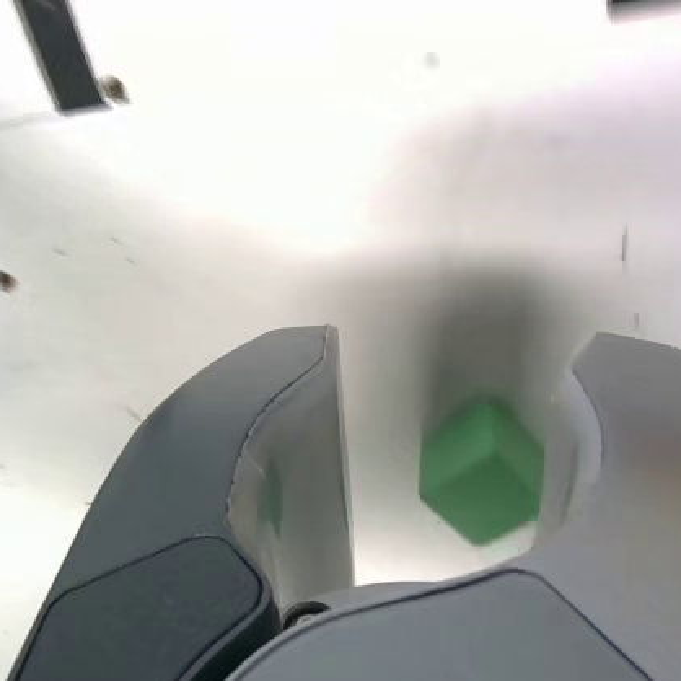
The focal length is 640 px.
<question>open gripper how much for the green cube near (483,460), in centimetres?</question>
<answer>5.3 centimetres</answer>
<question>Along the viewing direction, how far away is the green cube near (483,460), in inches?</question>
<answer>10.0 inches</answer>
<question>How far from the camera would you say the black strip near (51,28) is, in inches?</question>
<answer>8.5 inches</answer>
